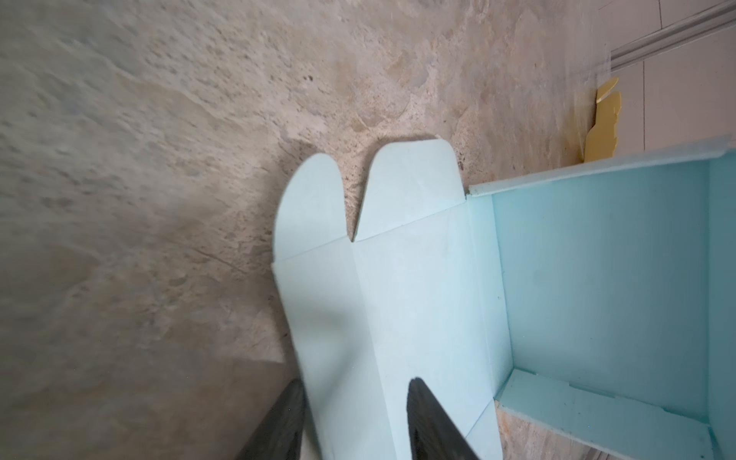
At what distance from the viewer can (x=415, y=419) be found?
79mm

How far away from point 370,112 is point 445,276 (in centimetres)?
9.6

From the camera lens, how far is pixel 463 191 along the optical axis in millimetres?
169

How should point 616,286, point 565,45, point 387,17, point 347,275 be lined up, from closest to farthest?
point 347,275 → point 387,17 → point 616,286 → point 565,45

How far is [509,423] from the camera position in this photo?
21.6 cm

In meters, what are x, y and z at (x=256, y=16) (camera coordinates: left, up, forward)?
(0.034, 0.074, 0.090)

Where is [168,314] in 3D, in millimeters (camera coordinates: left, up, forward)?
(53, -18, 73)

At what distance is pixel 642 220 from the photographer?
0.136m

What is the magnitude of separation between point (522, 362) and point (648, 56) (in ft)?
2.539

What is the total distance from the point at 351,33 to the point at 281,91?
49 mm

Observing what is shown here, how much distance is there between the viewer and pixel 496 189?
16.3 centimetres

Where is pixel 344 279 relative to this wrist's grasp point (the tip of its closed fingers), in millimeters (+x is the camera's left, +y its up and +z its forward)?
(4, 37, 14)

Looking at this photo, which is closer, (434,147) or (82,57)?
(82,57)

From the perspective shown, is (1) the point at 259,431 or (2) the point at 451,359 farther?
(2) the point at 451,359

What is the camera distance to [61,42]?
61 millimetres

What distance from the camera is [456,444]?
62 mm

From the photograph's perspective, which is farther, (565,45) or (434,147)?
(565,45)

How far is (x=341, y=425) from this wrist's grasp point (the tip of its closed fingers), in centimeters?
2.3

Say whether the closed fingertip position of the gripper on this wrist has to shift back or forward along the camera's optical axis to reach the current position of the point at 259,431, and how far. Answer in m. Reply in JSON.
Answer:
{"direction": "back", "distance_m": 0.026}

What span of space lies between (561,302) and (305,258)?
184 millimetres

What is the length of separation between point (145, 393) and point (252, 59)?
0.102m

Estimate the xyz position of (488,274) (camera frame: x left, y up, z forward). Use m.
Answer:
(-0.098, -0.021, 0.189)

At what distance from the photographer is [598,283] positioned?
15.9cm

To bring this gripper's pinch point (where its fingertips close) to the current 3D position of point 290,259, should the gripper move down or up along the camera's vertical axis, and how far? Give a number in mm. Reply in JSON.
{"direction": "up", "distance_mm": 46}

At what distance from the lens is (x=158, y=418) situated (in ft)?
0.236

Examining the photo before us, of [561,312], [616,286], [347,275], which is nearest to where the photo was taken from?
[347,275]

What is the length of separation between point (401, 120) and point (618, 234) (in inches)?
5.38
